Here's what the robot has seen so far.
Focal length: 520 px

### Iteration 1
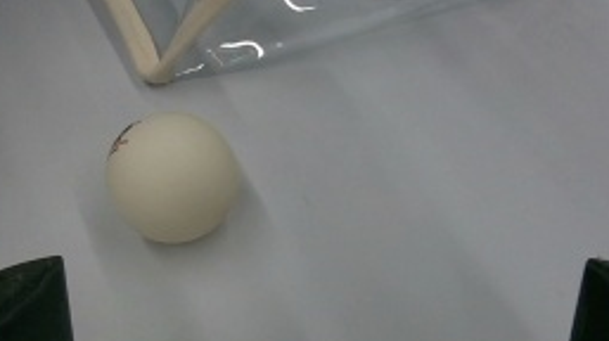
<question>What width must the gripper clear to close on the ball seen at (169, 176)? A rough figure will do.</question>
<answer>0.04 m.</answer>
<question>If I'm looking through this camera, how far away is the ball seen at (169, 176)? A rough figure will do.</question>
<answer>0.14 m.</answer>

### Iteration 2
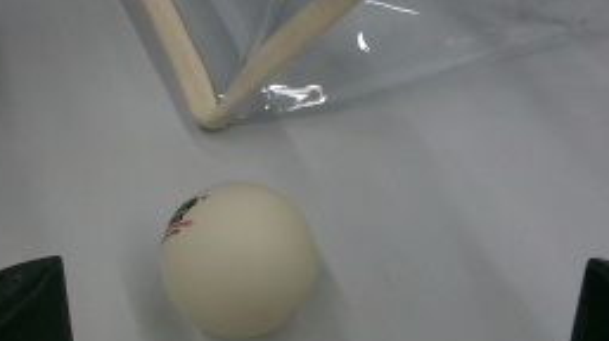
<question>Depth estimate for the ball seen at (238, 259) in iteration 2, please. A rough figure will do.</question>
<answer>0.12 m.</answer>
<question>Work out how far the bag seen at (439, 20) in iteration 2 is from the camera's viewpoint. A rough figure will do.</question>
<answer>0.21 m.</answer>
